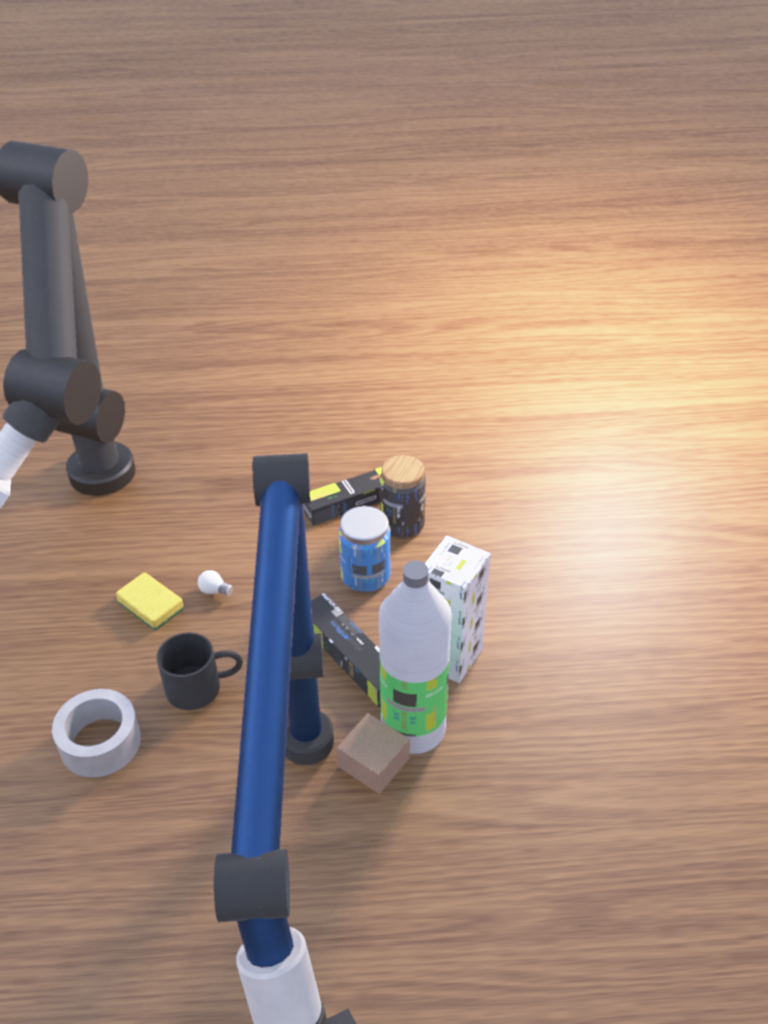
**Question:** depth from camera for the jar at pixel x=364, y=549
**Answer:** 1.52 meters.

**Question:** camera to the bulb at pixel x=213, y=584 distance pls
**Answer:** 1.57 meters.

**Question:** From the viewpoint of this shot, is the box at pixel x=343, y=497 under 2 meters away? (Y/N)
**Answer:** Y.

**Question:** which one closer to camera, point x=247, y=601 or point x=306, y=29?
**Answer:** Point x=247, y=601.

